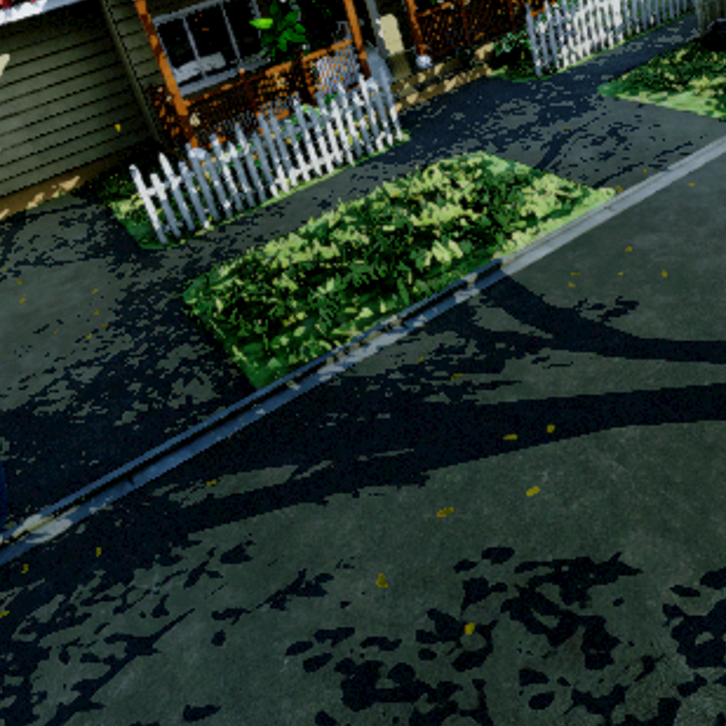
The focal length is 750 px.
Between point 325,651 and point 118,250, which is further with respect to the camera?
point 118,250

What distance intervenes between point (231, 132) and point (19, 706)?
8950 mm

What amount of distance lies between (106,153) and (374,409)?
9.71 m

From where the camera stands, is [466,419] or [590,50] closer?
[466,419]

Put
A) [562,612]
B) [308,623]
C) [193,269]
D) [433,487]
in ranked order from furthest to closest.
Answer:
[193,269]
[433,487]
[308,623]
[562,612]

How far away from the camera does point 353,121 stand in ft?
38.7

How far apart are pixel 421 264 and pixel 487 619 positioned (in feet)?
14.0

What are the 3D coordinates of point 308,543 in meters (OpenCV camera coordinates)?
(-0.36, 1.19, 5.48)

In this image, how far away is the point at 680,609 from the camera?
4316 mm

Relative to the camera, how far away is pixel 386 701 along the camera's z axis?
4419mm

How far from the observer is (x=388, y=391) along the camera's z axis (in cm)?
660

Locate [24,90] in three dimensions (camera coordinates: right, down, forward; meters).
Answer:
(-5.86, -4.74, 12.61)

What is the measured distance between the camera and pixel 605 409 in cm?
567

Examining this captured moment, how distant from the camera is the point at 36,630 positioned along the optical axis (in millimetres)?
5578

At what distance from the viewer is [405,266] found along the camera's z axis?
8039 mm

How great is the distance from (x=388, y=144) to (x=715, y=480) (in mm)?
7925

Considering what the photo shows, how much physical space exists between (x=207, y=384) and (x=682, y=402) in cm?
426

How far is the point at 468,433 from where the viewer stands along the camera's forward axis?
589 centimetres

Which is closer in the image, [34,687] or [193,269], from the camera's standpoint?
[34,687]

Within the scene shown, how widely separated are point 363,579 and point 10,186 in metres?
11.2

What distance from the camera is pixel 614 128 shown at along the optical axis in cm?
973

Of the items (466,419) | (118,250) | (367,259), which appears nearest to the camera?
(466,419)

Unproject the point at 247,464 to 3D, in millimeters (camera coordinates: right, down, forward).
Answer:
(-916, 764, 6360)
